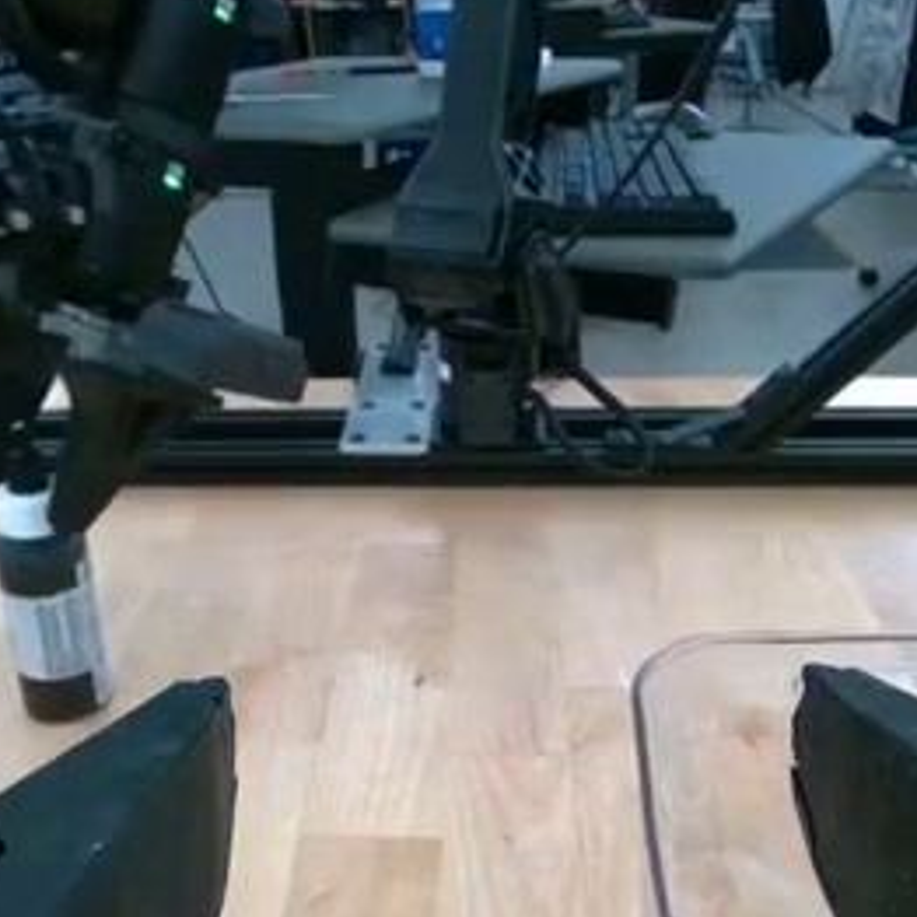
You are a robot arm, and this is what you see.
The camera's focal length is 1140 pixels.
From the image, the width of the bottle near (54, 624) is estimated at 1.3 inches.
The bottle near (54, 624) appears at a camera distance of 17.1 inches.
